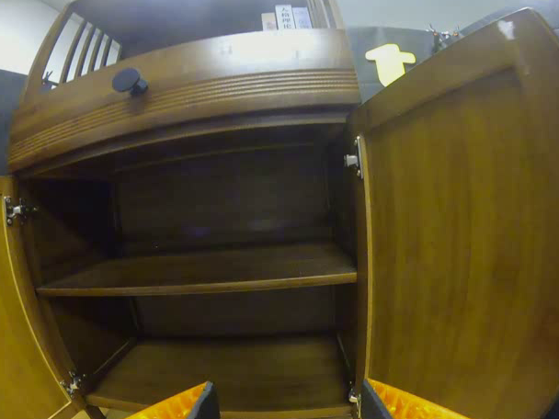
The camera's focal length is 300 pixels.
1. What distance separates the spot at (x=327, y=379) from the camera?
The camera is separated from the spot at (x=327, y=379) by 18.4 inches.
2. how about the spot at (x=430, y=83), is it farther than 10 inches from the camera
Nope.
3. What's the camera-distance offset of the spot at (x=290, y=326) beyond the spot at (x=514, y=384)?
The extra depth of the spot at (x=290, y=326) over the spot at (x=514, y=384) is 23.2 inches.
